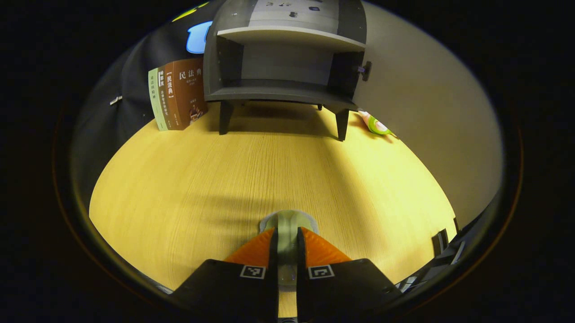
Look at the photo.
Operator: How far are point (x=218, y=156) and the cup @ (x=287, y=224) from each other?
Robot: Around 219 mm.
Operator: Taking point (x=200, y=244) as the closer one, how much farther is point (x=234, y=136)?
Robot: Around 203 mm.
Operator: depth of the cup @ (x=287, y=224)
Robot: Around 148 mm.
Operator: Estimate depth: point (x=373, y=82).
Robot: Around 208 mm.
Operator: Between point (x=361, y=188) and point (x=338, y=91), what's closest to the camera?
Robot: Point (x=361, y=188).
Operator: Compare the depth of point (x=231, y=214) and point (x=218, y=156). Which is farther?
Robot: Point (x=218, y=156).
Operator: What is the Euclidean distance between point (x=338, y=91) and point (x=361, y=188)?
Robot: Around 358 mm.
